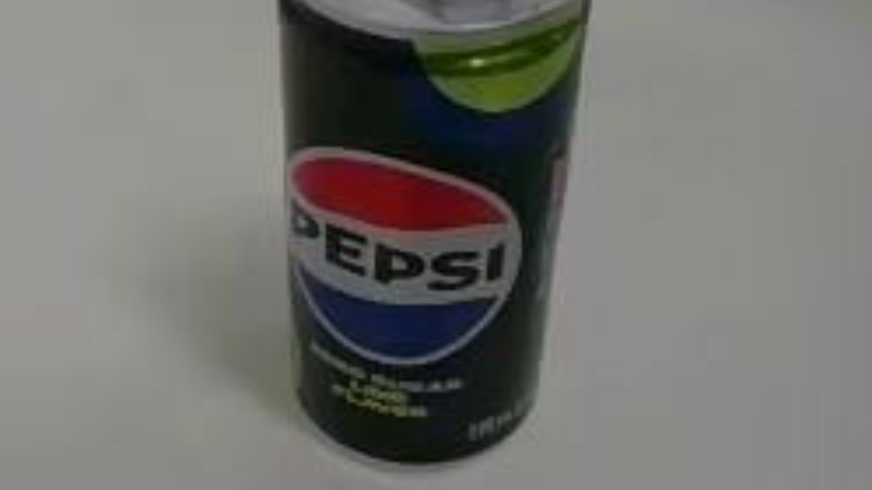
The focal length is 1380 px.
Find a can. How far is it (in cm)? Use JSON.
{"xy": [432, 169], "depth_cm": 22.6}
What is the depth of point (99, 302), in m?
0.315
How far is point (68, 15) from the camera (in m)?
0.411
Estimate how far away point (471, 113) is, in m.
0.219
